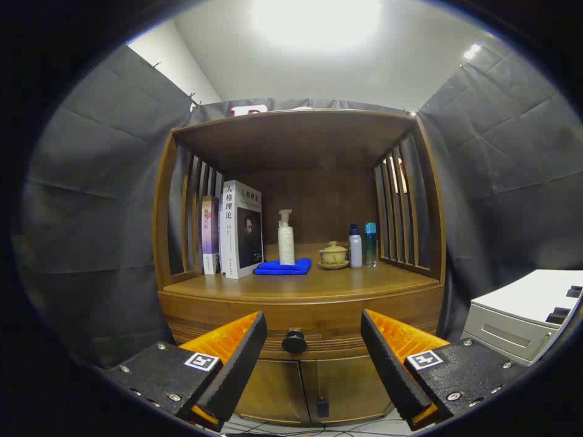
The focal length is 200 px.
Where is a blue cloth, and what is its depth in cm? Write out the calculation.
Position in the image: (269, 268)
Endpoints: (254, 270), (310, 265)
Apparent size = sqrt((310 - 254)^2 + (270 - 265)^2) = 56 px
Real size ≈ 15.0 cm
Depth = focal length * real size / apparent size = 200 * 15.0 / 56 = 53.6 cm
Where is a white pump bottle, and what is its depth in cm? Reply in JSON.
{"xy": [285, 230], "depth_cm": 56.2}
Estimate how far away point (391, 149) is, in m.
0.500
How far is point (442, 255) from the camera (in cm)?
30.3
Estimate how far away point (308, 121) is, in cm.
36.9
